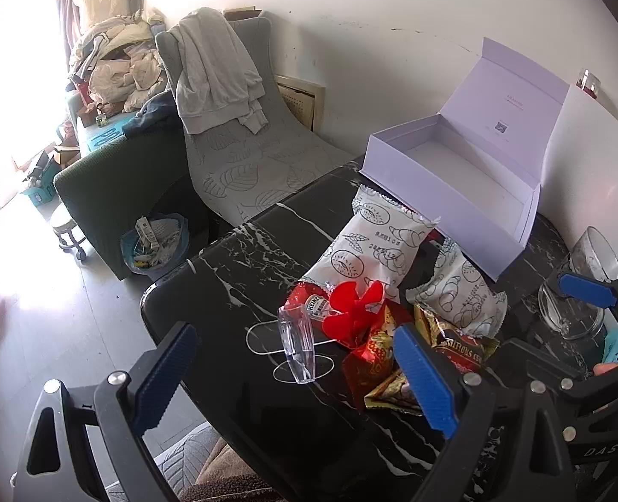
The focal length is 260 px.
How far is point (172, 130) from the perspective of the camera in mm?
730

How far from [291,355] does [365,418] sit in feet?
0.25

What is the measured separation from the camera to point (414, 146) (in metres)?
0.39

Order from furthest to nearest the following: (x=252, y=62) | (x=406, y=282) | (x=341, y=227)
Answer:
(x=252, y=62) > (x=341, y=227) > (x=406, y=282)

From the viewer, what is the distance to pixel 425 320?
174 millimetres

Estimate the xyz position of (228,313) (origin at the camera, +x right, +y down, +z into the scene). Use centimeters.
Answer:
(-6.8, 5.3, 20.9)

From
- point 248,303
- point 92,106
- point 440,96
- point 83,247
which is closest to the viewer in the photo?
point 248,303

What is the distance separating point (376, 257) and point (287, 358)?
10.4cm

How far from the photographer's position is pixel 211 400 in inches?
6.47

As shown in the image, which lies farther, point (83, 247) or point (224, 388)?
point (83, 247)

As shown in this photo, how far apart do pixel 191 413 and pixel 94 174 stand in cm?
87.4

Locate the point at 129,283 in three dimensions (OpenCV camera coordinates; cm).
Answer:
(-83.4, 15.7, 100.6)

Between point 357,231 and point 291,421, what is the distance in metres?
0.16

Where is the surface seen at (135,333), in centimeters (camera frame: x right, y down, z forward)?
(-71.3, 34.6, 87.0)

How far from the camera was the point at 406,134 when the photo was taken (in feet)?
1.14

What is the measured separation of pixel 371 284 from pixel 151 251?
850 mm

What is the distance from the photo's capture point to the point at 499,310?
0.18 m

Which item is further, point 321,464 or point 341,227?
point 341,227

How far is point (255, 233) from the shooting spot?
264mm

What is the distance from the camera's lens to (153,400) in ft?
0.22

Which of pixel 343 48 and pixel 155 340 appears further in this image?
pixel 343 48

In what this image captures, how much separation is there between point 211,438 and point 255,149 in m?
0.81

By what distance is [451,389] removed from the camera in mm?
66
